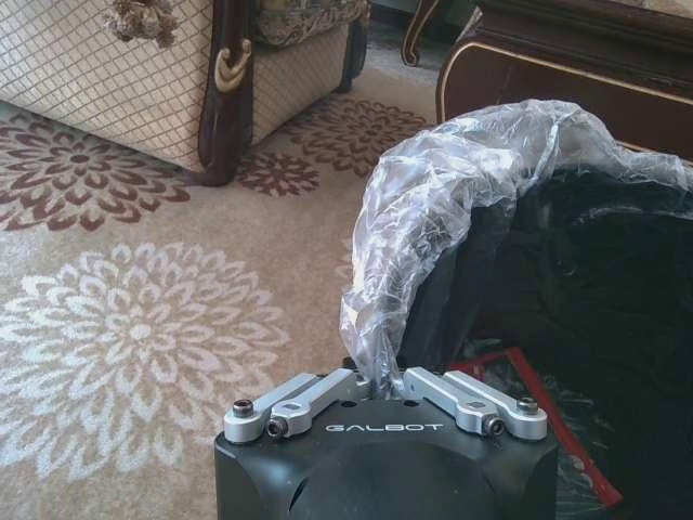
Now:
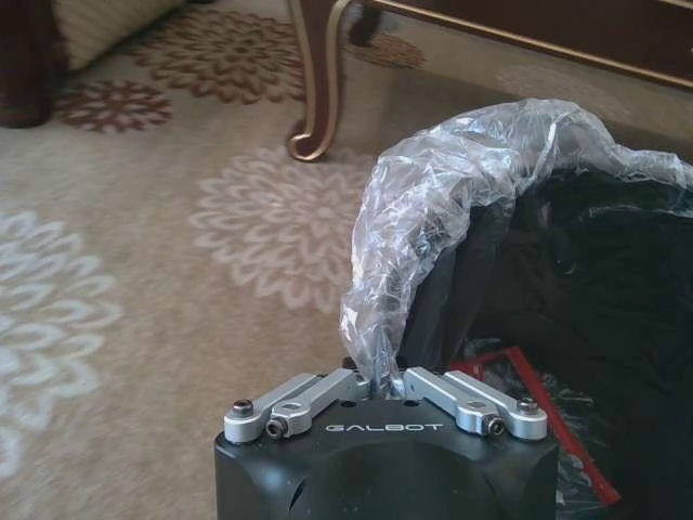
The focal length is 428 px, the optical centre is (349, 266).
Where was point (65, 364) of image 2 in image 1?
[250, 371]
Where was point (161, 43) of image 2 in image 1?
[310, 125]
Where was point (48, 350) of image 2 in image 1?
[238, 358]
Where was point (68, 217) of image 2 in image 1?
[248, 258]
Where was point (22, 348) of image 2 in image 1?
[220, 353]
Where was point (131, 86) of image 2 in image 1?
[288, 158]
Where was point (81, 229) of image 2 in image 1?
[258, 268]
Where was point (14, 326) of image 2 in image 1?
[214, 337]
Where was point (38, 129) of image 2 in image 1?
[224, 188]
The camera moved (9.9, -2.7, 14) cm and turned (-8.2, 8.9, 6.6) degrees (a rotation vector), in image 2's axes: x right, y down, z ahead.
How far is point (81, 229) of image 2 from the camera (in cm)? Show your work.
Same point in image 1: (258, 268)
Lens distortion: small
Without the rotation = (258, 268) rotated by (8.2, -8.9, -6.6) degrees = (182, 220)
Parallax in x = 182 - 81 = 101 px
Pixels from centre = 182 - 349 = -167 px
Depth = (focal length × move right - pixels from centre × move ahead) / parallax = (428 × 9.9 - (-167) × 14) / 101 = (4237.2 - (-2338)) / 101 = 6575.2 / 101 = 65.1 cm
